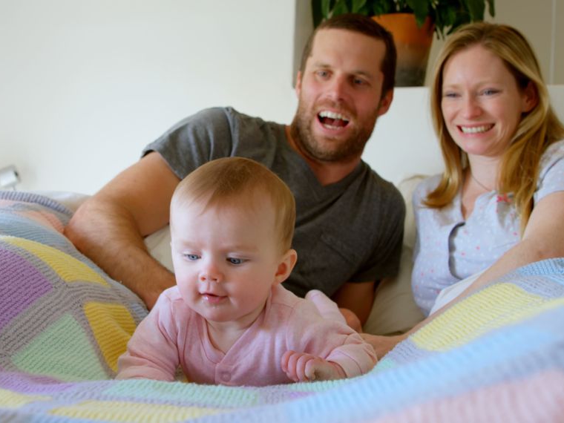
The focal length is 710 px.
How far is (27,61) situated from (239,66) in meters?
0.82

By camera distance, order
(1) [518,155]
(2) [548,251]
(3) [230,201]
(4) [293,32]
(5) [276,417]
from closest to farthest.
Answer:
(5) [276,417] → (3) [230,201] → (2) [548,251] → (1) [518,155] → (4) [293,32]

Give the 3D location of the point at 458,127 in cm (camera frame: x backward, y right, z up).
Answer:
(-156, 38, 18)

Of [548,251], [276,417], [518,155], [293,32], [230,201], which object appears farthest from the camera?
[293,32]

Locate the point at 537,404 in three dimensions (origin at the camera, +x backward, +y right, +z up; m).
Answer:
(-0.42, 0.15, -0.11)

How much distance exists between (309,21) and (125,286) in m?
1.43

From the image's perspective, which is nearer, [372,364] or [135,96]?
[372,364]

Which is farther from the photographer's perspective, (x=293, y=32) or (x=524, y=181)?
(x=293, y=32)

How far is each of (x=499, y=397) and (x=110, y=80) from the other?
7.28ft

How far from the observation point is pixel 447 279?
1.48m

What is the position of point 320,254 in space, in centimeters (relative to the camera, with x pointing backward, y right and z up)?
(-157, 8, -10)

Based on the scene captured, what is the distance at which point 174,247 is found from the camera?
2.84 feet

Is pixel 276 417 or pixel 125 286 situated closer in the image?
pixel 276 417

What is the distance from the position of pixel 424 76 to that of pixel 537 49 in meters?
0.58

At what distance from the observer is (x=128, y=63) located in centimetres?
243

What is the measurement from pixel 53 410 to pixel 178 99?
193 cm

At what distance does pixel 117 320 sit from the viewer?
1.08 metres

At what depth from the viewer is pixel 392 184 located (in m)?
1.79

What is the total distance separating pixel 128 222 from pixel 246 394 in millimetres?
815

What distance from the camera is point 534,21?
250 cm

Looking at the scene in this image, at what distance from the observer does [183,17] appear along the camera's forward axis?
238cm

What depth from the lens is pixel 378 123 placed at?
2059mm

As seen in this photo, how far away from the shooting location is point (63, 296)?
3.20ft
